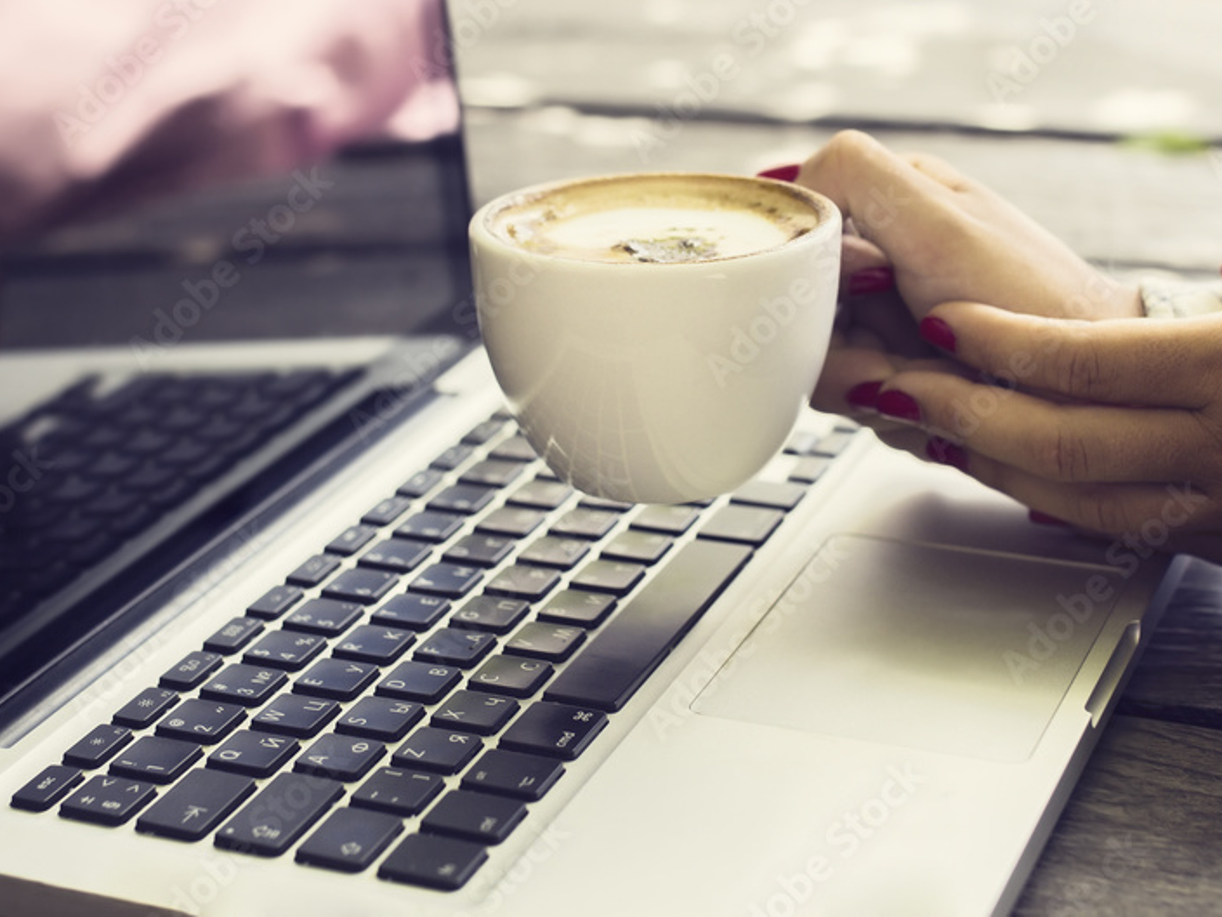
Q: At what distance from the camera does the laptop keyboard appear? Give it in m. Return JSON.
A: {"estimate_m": 0.545}
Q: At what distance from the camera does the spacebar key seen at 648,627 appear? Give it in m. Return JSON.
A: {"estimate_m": 0.563}
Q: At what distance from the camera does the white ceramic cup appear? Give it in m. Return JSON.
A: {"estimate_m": 0.537}
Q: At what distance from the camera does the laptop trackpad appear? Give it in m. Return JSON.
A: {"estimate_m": 0.554}
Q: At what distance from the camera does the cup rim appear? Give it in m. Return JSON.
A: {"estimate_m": 0.606}
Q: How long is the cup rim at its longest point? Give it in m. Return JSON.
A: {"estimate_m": 0.088}
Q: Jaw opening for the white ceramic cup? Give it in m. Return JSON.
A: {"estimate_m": 0.077}
